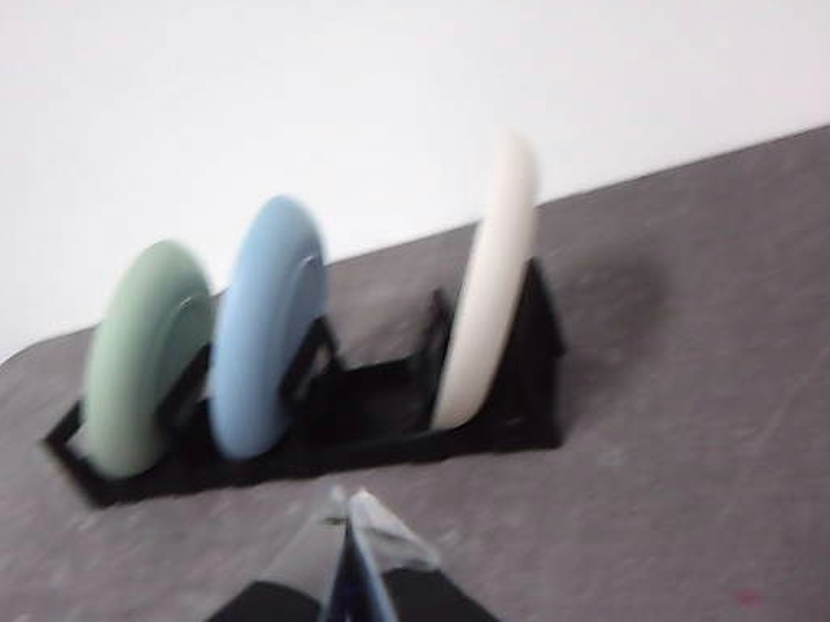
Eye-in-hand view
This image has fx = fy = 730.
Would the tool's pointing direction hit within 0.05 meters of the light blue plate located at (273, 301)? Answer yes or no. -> no
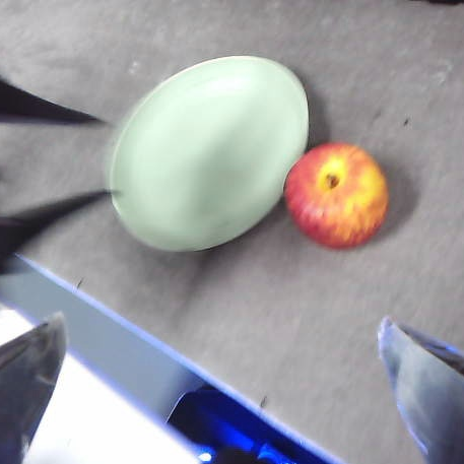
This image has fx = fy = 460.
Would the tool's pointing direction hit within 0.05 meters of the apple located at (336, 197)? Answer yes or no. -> no
